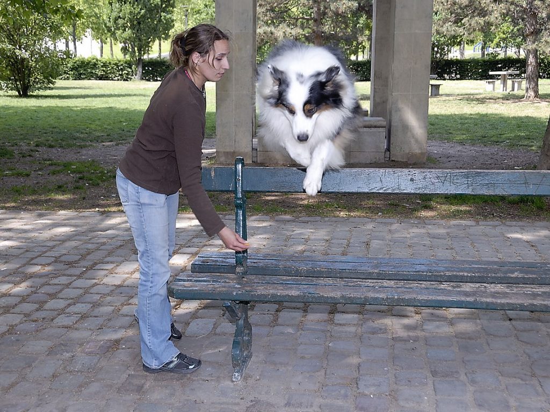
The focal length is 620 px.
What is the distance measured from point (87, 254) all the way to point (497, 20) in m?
23.4

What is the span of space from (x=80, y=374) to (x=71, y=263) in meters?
2.34

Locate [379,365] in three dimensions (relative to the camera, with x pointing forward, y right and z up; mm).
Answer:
(3902, 661, -1007)

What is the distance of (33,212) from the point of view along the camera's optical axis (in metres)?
8.02

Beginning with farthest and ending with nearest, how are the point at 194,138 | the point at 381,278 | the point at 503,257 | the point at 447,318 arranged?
the point at 503,257
the point at 447,318
the point at 381,278
the point at 194,138

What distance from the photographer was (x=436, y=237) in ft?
22.4

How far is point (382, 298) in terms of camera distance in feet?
11.3

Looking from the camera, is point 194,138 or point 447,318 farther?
point 447,318

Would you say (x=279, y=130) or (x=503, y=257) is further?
(x=503, y=257)

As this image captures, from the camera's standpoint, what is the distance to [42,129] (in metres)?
16.2

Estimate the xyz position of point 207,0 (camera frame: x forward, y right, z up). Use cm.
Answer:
(5100, -557, 1702)

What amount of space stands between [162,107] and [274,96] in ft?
4.32

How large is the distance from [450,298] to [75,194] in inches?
273

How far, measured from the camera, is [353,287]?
3600 millimetres

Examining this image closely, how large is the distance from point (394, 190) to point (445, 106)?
20.6 meters

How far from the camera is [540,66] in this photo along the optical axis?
3697cm

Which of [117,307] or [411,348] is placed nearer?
[411,348]

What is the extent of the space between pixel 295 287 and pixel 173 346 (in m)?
0.89

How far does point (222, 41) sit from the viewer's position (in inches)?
131

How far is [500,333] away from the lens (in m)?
4.36

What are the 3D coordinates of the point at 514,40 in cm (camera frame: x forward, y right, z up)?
(3494, 1355, 938)

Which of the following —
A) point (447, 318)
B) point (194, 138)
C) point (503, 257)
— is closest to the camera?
point (194, 138)

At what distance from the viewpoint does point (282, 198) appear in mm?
9133
